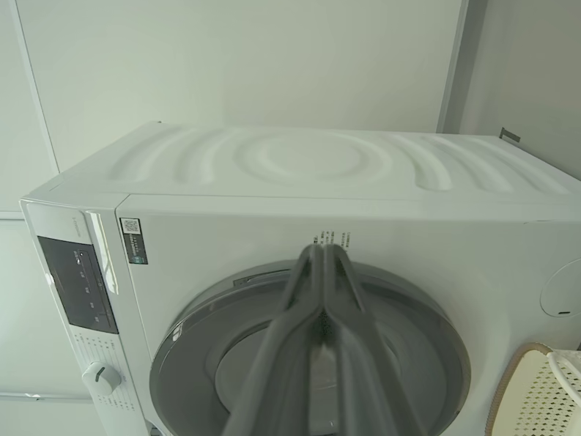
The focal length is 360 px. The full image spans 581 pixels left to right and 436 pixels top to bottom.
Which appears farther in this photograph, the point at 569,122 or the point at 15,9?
the point at 15,9

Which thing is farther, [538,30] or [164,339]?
[538,30]

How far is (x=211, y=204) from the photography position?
16.43 inches

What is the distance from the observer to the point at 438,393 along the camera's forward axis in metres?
0.501

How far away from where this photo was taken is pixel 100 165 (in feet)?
1.706

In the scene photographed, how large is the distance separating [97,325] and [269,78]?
0.736 meters

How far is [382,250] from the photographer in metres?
0.424

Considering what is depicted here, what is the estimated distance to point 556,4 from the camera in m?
0.622

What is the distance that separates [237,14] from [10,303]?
1.338 metres

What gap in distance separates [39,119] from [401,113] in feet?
3.387

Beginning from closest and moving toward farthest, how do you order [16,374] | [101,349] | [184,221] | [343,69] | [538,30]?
[184,221]
[101,349]
[538,30]
[343,69]
[16,374]

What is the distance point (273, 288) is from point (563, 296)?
386 millimetres

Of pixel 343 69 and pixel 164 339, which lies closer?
pixel 164 339

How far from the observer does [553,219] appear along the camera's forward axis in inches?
16.22

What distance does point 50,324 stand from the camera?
1436mm

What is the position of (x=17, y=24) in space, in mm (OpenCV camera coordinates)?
(-715, -507, 966)

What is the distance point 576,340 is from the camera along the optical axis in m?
0.504

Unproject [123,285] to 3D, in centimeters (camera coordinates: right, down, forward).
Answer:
(-19.8, 8.0, 44.3)

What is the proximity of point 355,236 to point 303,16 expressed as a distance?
701 millimetres

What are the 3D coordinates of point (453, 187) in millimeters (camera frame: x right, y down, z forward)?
(218, -42, 479)

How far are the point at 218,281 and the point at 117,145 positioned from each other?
1.012ft

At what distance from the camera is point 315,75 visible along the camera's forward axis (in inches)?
37.41

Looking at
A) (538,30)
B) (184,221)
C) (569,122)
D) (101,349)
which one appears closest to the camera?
(184,221)
